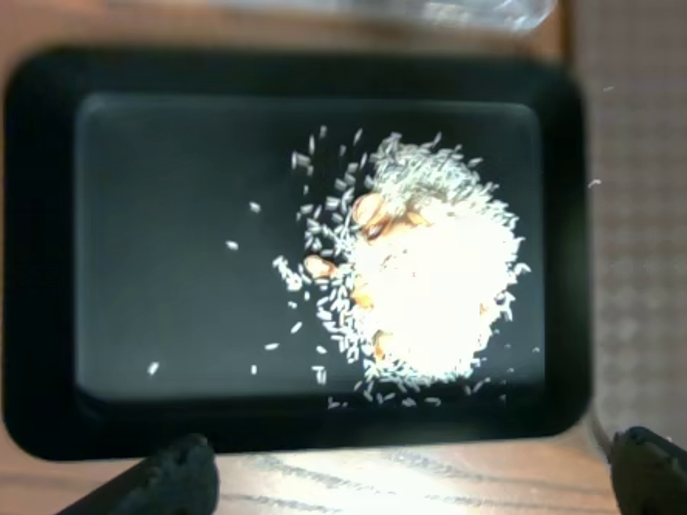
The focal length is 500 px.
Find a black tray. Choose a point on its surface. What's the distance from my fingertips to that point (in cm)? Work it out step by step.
Where the fingertips would meet: at (404, 457), depth: about 9.5 cm
Black tray: at (50, 310), depth: about 24.0 cm
Forward = object depth - fingertip depth = 24.0 - 9.5 = 14.5 cm
Right of the fingertips: about -17.2 cm
Down from the fingertips: about -1.9 cm
Distance = sqrt(forward^2 + right^2 + down^2) = sqrt(14.5^2 + (-17.2)^2 + (-1.9)^2) = 22.6 cm
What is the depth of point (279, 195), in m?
0.266
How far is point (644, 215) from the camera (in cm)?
28.9
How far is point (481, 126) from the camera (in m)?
0.279
